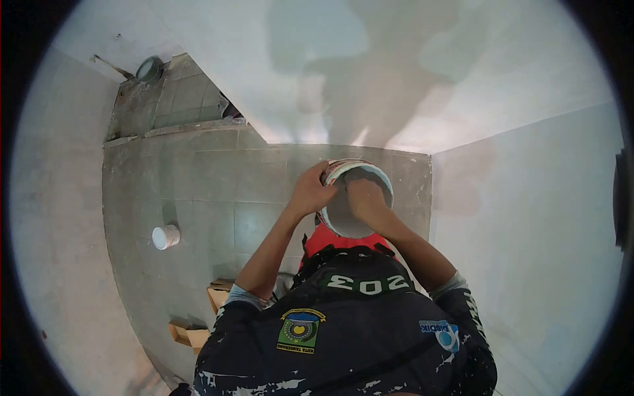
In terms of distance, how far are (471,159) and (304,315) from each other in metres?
1.32

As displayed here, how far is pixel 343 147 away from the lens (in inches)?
57.57

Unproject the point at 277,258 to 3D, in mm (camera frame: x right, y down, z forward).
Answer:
(-88, 120, 400)

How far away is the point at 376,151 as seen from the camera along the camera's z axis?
55.73 inches

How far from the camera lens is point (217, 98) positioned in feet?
4.37

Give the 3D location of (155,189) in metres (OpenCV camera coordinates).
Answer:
(-1.455, -0.097, 1.349)

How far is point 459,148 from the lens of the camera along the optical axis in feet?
3.58

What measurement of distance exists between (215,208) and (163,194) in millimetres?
558

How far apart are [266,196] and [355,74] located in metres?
1.09

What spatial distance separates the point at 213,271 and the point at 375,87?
1585 mm

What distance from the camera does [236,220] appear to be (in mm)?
1407

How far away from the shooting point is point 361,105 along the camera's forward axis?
733 millimetres

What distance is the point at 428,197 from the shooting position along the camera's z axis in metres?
1.47

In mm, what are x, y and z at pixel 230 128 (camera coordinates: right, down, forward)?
(-666, -537, 1343)

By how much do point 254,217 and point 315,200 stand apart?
1115 mm

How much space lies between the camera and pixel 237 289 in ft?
1.17

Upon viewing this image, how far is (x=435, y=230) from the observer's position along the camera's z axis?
134.6 centimetres

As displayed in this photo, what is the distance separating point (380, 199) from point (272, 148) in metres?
1.17
